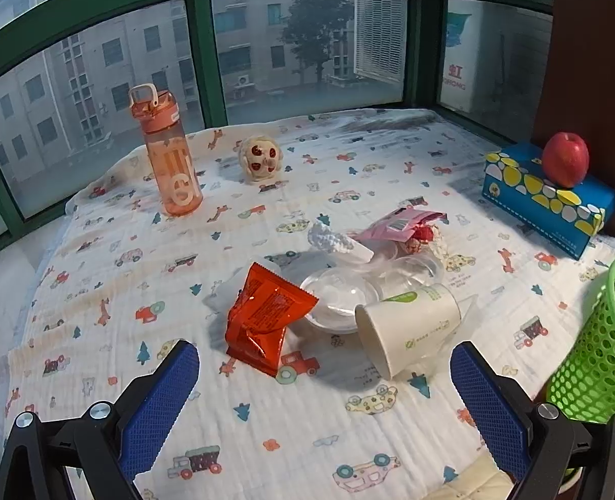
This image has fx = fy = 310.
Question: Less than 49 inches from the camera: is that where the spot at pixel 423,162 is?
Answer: Yes.

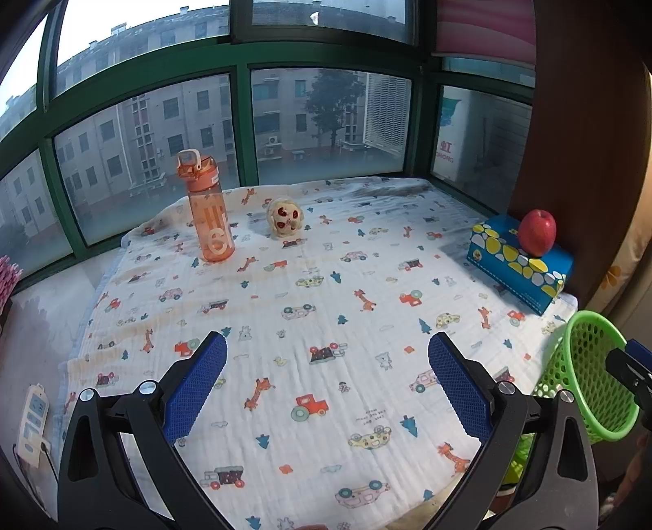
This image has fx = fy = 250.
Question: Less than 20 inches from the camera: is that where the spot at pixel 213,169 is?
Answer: Yes.

